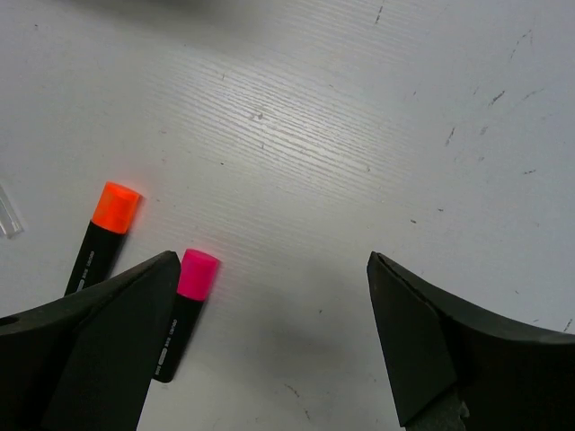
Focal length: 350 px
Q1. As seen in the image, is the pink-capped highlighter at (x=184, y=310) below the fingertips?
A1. Yes

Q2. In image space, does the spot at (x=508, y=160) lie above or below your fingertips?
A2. Above

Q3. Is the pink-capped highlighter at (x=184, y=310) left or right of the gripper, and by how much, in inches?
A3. Left: 2.8 inches

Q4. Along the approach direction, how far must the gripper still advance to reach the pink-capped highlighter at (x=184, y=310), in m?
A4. 0.031 meters

